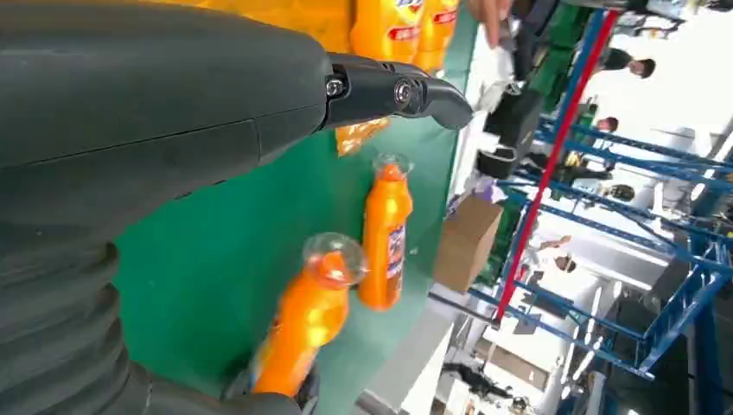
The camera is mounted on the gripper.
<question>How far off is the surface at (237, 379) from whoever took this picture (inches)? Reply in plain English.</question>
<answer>Looks like 17.9 in.</answer>
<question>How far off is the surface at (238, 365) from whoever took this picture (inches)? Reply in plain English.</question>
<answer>Looks like 18.1 in.</answer>
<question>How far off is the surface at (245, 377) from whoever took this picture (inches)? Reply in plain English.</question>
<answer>Looks like 17.9 in.</answer>
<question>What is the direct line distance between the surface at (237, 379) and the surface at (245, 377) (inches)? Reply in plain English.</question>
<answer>Estimated: 0.4 in.</answer>
